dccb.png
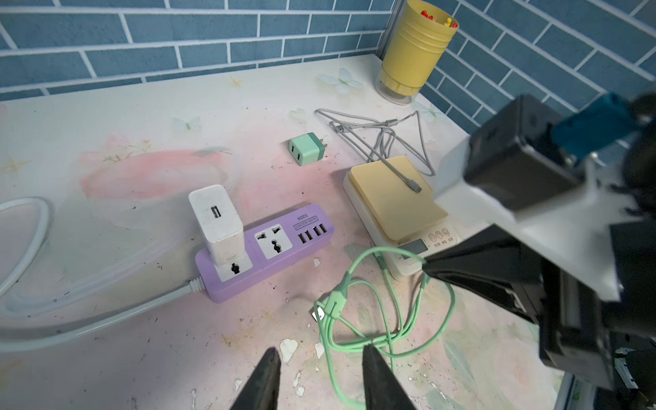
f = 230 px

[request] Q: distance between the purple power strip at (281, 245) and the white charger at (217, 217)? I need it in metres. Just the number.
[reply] 0.080
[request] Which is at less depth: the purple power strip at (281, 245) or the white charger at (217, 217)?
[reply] white charger
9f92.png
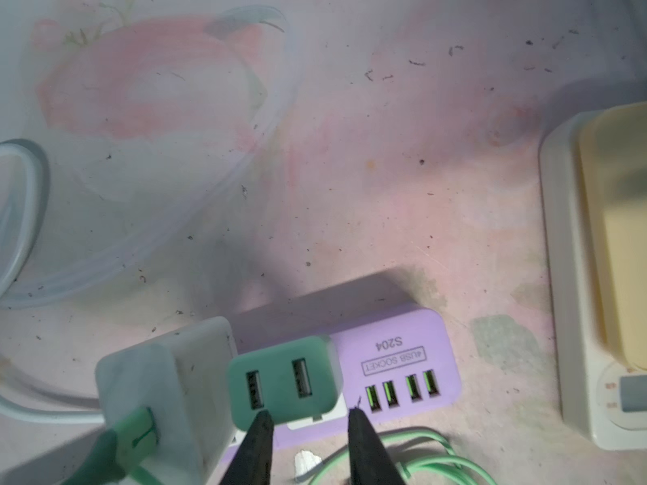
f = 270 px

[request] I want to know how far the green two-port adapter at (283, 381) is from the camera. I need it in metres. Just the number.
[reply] 0.102
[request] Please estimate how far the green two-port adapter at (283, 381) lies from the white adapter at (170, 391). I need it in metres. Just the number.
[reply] 0.040
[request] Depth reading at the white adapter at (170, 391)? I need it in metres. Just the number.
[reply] 0.090
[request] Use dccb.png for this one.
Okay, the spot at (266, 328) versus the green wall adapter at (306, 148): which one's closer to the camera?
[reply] spot at (266, 328)
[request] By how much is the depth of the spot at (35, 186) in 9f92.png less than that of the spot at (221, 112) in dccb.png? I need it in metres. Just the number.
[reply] 0.209
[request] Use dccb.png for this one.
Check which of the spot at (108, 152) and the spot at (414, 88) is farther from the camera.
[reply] spot at (414, 88)
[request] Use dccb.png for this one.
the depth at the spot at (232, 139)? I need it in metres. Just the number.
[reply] 0.367
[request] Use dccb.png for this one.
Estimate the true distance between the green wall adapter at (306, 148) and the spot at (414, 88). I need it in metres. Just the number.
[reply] 0.348
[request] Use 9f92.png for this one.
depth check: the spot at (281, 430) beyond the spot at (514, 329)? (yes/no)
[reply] No.
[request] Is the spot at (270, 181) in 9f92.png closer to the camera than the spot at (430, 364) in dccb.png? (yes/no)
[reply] Yes.
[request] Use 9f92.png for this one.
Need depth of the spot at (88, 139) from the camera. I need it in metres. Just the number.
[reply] 0.185
